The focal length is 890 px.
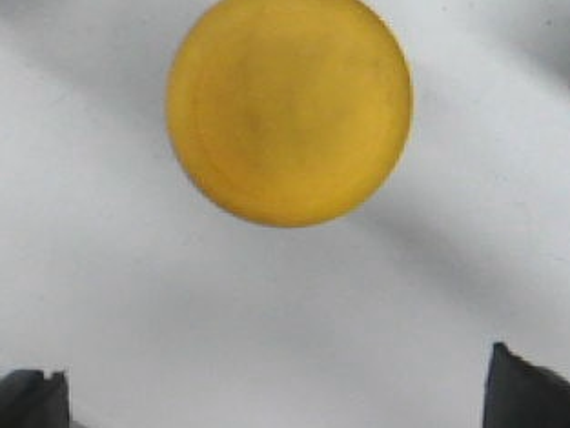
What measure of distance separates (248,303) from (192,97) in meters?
0.094

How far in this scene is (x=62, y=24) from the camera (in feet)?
0.675

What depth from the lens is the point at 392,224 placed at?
0.712 feet

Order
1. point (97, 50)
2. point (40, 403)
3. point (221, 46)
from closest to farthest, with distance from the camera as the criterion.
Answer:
point (40, 403)
point (221, 46)
point (97, 50)

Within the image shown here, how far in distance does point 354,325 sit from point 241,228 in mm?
37

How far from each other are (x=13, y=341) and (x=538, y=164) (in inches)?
5.31

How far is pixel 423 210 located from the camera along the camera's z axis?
216mm

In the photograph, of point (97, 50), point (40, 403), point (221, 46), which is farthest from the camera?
point (97, 50)

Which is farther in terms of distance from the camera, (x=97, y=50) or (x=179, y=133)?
(x=97, y=50)

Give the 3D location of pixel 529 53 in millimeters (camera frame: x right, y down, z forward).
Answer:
(57, -37, 209)

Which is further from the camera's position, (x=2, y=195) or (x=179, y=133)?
(x=2, y=195)

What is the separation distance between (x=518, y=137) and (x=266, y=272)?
0.224ft

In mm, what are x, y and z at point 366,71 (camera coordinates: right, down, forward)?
(12, -21, 134)

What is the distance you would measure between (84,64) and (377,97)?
96 mm

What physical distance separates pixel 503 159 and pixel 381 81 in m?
0.088

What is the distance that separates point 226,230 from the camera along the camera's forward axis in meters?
0.216

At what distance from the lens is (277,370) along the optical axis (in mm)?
224

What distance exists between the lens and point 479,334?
223 mm

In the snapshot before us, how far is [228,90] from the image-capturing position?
0.442 feet

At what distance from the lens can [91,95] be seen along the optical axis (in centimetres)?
20.9

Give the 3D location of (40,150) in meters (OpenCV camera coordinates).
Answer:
(-0.058, -0.015, 0.211)

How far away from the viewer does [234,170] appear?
13.7 cm

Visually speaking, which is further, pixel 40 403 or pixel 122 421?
pixel 122 421
